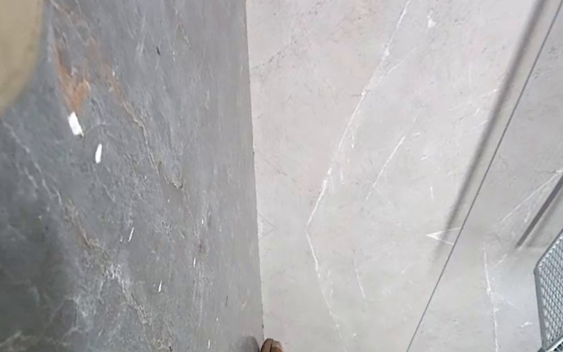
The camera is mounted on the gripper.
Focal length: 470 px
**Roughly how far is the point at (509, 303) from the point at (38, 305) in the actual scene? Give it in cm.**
About 71.4cm.

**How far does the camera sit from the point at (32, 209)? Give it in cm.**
That's 8.5cm.

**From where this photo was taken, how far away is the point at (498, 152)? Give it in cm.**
The camera is 52.0cm from the point at (498, 152).

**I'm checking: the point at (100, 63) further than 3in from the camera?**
Yes.

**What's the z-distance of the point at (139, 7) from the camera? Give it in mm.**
Somewhere near 146mm.

